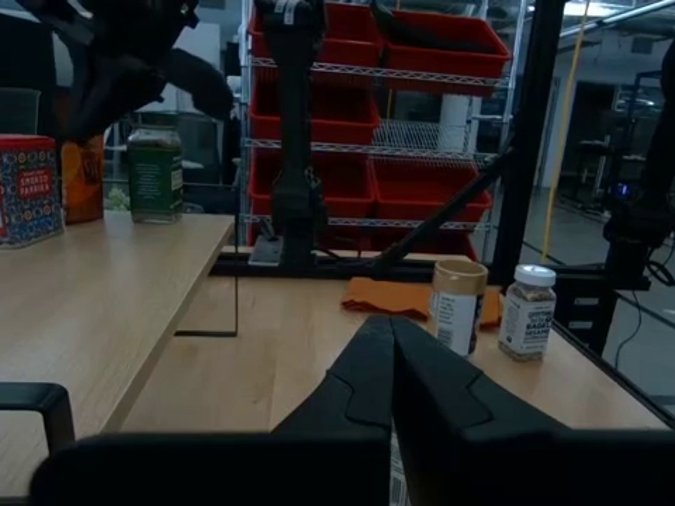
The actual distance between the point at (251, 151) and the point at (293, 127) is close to 149.8 centimeters.
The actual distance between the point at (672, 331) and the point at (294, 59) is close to 319.5 centimeters.
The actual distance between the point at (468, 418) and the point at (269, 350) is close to 48.8 centimeters.
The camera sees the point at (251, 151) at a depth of 212.8 centimeters.
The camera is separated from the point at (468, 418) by 6.0 centimeters.
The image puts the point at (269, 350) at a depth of 52.9 centimeters.
